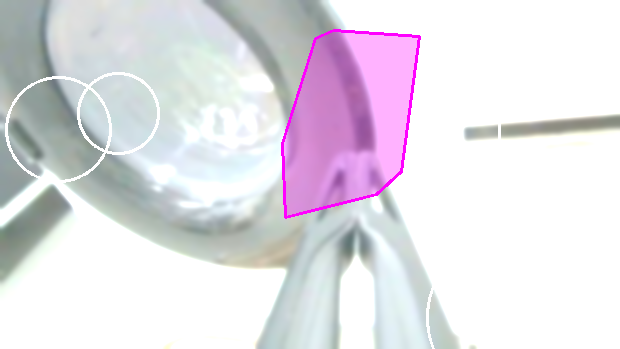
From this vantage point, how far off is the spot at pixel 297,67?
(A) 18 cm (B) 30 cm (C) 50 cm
(B)
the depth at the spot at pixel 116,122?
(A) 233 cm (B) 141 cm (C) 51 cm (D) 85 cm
(C)
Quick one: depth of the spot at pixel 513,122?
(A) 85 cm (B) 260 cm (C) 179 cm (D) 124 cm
(A)
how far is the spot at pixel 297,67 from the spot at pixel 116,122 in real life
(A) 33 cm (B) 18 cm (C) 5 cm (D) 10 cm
(A)
